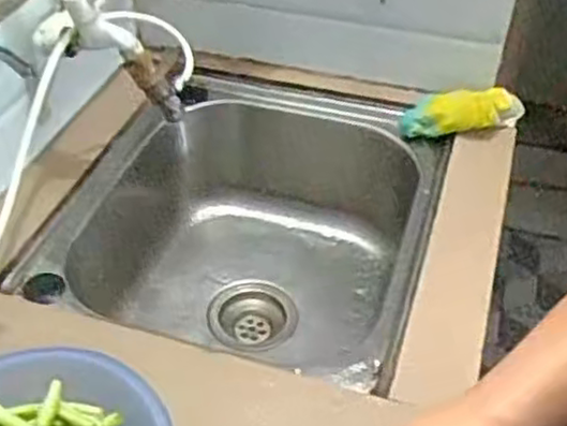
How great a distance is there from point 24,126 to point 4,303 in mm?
197

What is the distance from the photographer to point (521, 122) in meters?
0.880

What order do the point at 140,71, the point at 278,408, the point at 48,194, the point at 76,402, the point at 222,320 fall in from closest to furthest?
the point at 76,402
the point at 278,408
the point at 140,71
the point at 48,194
the point at 222,320

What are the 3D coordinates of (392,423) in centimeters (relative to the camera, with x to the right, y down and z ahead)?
(8.5, 16.3, 59.3)

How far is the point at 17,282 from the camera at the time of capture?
2.331 feet

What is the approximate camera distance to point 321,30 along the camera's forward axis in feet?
3.057

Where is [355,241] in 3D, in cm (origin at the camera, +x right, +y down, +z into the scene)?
(9.2, 3.7, 98.5)

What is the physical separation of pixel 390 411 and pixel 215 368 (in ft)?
0.475

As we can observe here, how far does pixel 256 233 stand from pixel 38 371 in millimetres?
516

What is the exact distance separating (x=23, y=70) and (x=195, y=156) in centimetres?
46.4

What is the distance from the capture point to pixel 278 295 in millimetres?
957

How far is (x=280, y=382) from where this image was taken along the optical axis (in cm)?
62.3

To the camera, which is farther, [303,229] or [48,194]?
[303,229]

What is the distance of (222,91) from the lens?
0.965 meters

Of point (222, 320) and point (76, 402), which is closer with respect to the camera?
point (76, 402)

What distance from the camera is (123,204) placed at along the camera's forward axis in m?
0.959

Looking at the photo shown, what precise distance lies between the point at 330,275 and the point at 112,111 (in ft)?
1.136

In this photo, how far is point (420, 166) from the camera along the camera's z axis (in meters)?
0.918

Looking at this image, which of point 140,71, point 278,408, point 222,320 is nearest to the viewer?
point 278,408

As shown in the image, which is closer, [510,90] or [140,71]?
[140,71]

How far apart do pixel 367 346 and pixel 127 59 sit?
0.355m

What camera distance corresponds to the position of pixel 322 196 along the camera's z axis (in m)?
0.984

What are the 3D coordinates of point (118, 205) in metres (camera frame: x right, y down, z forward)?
(-0.210, -0.010, 0.954)
